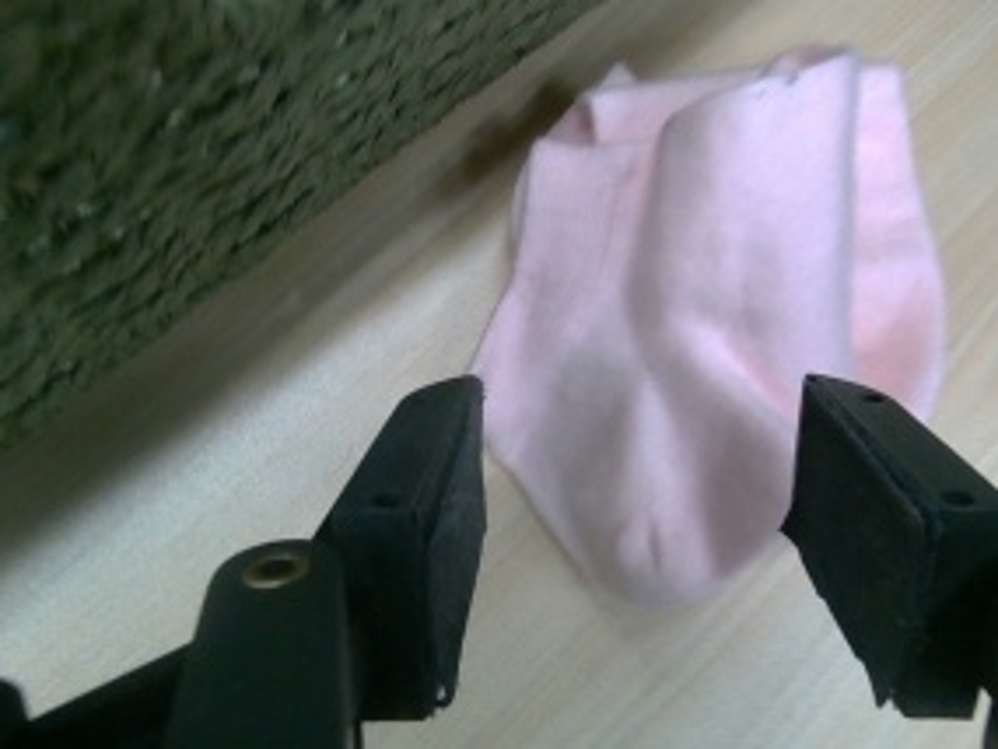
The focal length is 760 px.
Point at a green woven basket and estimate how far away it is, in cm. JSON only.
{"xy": [99, 120], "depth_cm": 9.2}
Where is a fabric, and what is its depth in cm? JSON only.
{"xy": [730, 257], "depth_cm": 14.8}
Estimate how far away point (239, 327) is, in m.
0.160
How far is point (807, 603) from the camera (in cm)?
18.3
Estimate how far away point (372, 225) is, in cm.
16.8
